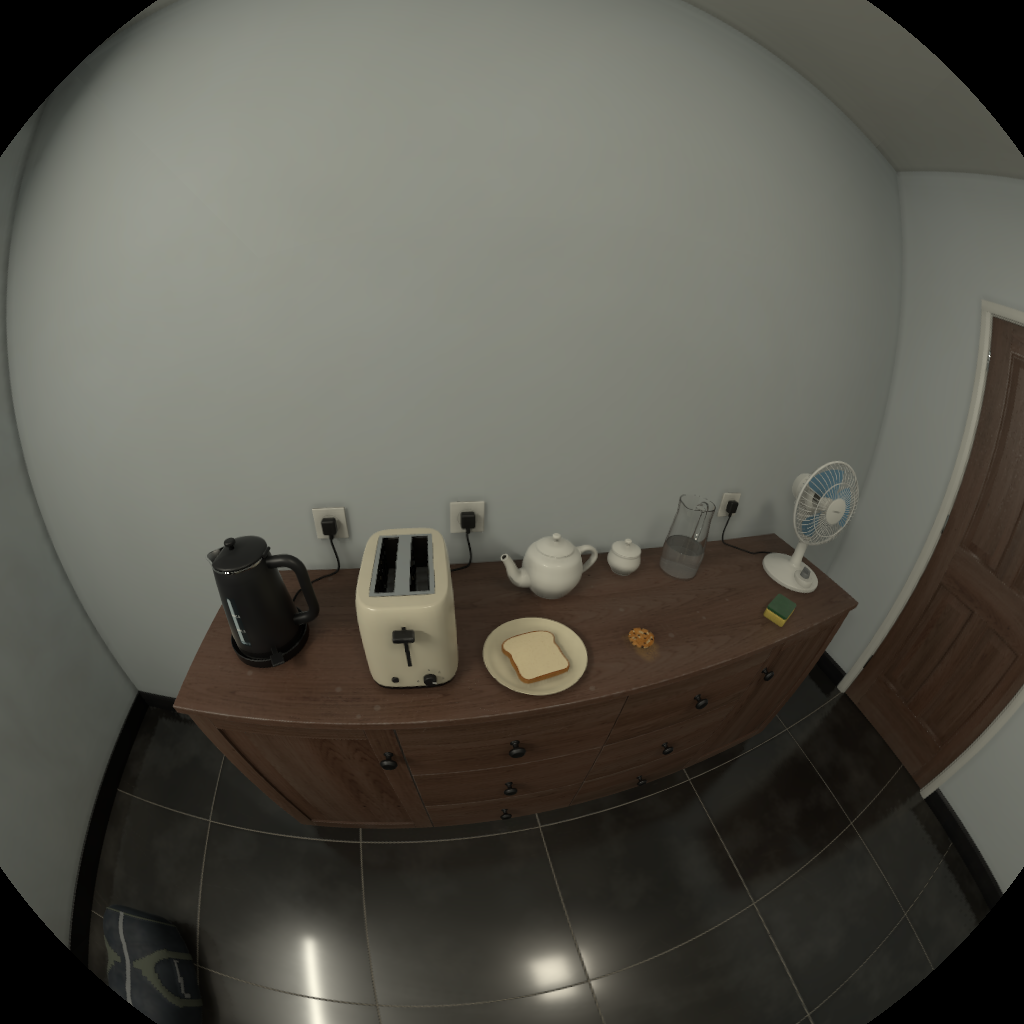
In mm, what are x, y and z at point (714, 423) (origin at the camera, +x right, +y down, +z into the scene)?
(577, -252, 944)

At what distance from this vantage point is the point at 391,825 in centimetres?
82.6

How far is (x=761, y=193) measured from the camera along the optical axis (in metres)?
0.63

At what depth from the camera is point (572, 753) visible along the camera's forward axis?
0.74m

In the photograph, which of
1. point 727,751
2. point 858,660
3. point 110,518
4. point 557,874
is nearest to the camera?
point 110,518

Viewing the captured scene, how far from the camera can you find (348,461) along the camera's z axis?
2.593ft

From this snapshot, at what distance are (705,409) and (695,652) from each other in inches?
25.15

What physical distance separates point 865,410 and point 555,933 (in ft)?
7.36

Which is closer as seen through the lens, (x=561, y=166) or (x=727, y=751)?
(x=561, y=166)

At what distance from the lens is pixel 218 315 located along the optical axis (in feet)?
1.84

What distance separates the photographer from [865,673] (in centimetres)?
119.2

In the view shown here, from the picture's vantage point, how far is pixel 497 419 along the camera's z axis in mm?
822

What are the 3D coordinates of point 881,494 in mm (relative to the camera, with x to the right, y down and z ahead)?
(1784, -84, 1185)

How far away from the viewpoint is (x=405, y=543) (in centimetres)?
67.8

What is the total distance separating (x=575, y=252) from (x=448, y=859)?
1.71 metres

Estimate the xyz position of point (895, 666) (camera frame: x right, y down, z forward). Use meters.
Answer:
(1.865, 0.751, 1.022)

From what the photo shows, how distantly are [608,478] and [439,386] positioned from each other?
48.4cm

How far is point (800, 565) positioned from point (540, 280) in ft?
3.61

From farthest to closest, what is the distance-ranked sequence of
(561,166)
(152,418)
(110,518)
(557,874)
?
(557,874), (110,518), (152,418), (561,166)

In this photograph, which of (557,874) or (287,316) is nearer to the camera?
(287,316)

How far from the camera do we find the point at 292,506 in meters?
0.81

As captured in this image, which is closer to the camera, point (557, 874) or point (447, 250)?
point (447, 250)

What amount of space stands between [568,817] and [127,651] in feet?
5.96
